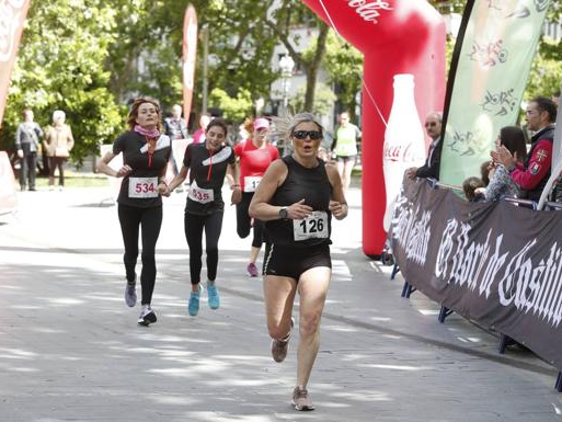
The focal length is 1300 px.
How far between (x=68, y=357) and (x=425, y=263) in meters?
4.16

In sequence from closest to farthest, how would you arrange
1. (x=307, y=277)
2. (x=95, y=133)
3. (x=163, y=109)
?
(x=307, y=277)
(x=95, y=133)
(x=163, y=109)

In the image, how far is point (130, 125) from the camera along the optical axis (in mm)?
10950

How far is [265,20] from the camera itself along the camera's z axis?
152 ft

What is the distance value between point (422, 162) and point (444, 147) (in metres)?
1.78

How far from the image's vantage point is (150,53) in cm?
5687

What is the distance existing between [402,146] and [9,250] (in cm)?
528

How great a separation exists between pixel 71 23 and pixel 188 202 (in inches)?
913

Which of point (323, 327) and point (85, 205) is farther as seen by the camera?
point (85, 205)

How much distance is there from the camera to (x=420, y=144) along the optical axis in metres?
15.3

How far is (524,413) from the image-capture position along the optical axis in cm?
737

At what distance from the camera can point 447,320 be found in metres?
11.2

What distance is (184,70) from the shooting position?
30.4 m

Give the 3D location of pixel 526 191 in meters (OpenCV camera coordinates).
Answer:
(1.93, -0.16, 10.22)

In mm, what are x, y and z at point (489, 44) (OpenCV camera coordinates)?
(2111, -1689, 13172)

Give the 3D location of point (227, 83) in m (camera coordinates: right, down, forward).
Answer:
(-2.66, -6.29, 64.32)

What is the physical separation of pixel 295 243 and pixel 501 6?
6213mm

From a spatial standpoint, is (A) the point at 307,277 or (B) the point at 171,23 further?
(B) the point at 171,23

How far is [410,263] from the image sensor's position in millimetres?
12683

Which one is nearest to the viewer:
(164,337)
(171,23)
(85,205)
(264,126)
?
(164,337)

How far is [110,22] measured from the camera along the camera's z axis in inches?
1359

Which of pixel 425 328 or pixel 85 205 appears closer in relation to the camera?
pixel 425 328

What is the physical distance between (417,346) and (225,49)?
41.4m
